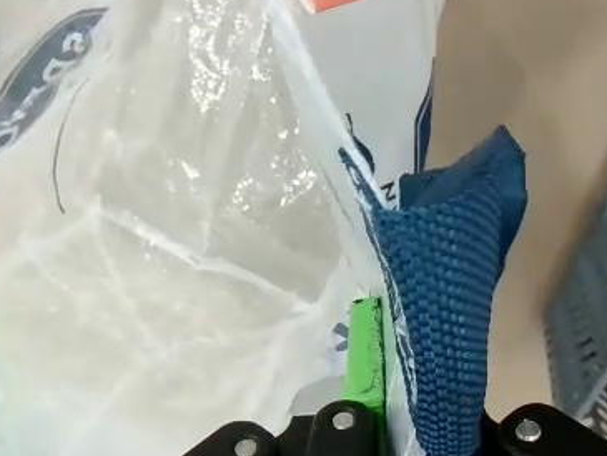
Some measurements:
<question>depth of the point at (589, 303)
Round it.</question>
<answer>approximately 28 cm</answer>
<question>Between the point at (438, 263) and the point at (589, 213), how much farther out is the latter? Round it.</question>
<answer>approximately 24 cm</answer>
<question>The point at (245, 440) — depth? Round it.</question>
<answer>approximately 10 cm</answer>
<question>Does the point at (602, 333) sit beyond the 20 cm mark from the camera? Yes or no?</question>
<answer>yes</answer>
